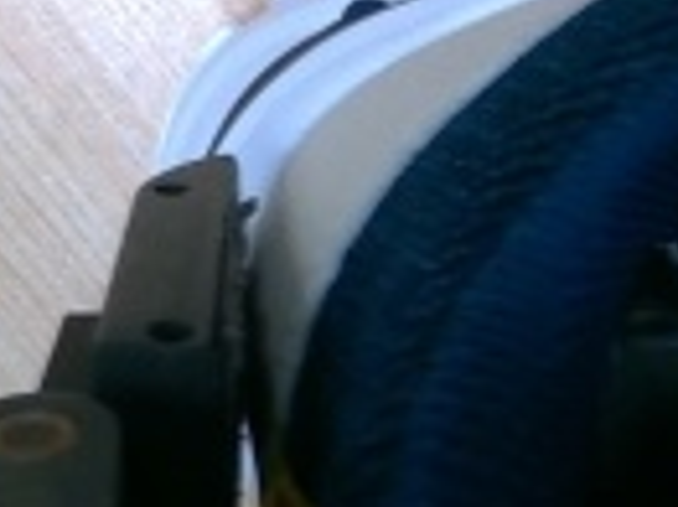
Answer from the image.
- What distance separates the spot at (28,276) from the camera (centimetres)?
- About 16.3 centimetres from the camera.
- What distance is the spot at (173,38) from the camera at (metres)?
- Roughly 0.150 metres from the viewpoint.
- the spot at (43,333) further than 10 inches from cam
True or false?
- false
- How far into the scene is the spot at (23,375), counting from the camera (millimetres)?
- Somewhere near 168 millimetres.
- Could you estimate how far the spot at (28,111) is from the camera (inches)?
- I'd say 6.1 inches.
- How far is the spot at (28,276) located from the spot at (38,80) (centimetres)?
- Looks like 2.9 centimetres.
